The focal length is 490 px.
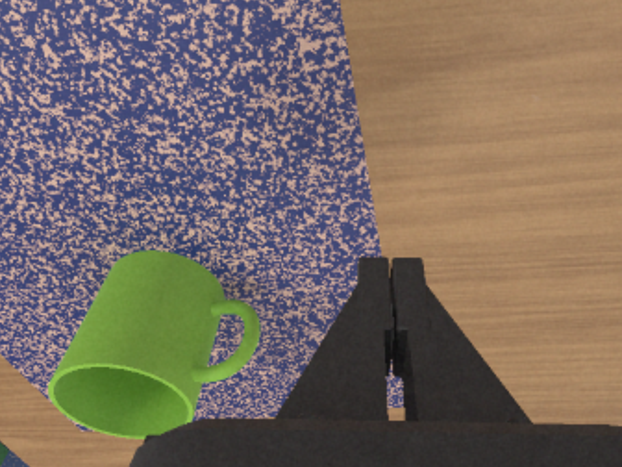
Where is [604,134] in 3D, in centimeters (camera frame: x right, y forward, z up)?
(16.3, 25.9, 5.5)

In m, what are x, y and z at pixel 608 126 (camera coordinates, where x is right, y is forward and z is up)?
(0.163, 0.256, 0.058)

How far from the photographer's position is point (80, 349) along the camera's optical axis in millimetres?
284

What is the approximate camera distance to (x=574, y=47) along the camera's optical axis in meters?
0.232

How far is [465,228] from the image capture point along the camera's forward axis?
30.9 centimetres

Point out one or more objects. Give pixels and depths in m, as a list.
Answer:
- mug [149,336]: 0.290 m

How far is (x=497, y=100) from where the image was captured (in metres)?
0.253

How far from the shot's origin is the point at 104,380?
1.112ft

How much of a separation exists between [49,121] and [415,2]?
0.673 feet

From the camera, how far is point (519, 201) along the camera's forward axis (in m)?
0.292

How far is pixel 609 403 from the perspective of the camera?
42.4 cm

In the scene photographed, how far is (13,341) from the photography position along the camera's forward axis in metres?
0.420
